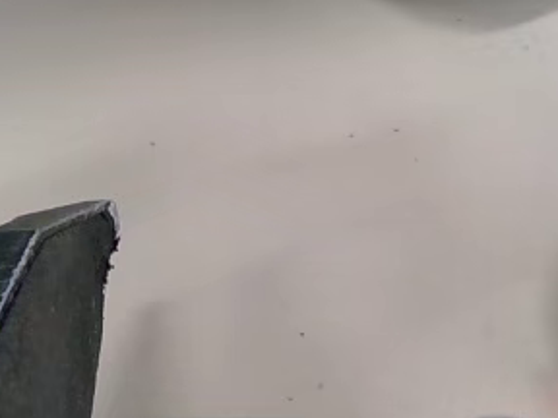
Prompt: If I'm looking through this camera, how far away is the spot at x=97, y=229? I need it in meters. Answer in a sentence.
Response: The camera is separated from the spot at x=97, y=229 by 0.097m.

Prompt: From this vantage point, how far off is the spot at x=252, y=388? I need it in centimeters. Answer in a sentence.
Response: The range from the camera to the spot at x=252, y=388 is 12.8cm.

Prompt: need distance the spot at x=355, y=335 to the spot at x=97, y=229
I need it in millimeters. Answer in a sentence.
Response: The estimated distance from the spot at x=97, y=229 to the spot at x=355, y=335 is 58mm.

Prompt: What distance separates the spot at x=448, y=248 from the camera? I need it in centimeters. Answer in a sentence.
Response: The camera is separated from the spot at x=448, y=248 by 15.2cm.

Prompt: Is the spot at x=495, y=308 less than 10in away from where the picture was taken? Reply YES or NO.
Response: YES

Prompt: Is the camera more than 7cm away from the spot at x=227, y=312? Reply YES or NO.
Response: YES

